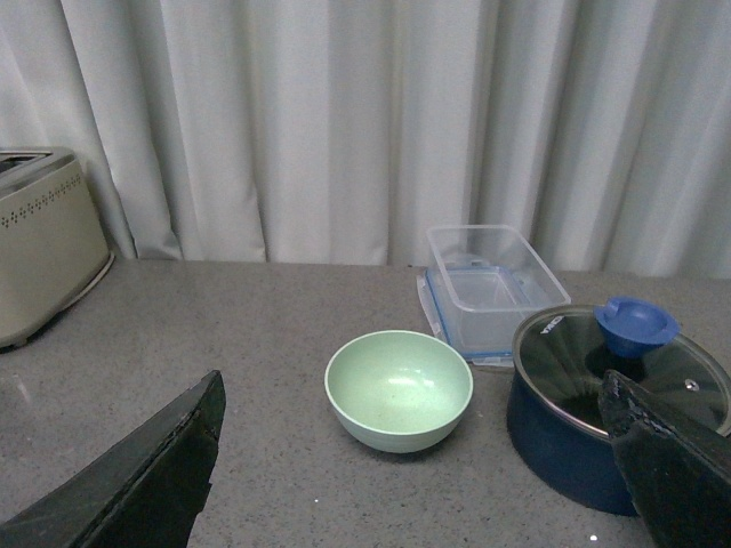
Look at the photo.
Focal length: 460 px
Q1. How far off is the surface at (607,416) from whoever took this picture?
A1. About 9.8 centimeters.

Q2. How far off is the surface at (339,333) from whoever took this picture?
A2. About 55.8 centimeters.

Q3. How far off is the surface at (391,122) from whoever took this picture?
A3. About 61.2 centimeters.

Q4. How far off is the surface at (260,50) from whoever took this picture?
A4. About 56.6 centimeters.

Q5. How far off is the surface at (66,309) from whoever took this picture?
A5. About 61.0 centimeters.

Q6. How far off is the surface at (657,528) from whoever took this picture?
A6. About 8.4 centimeters.

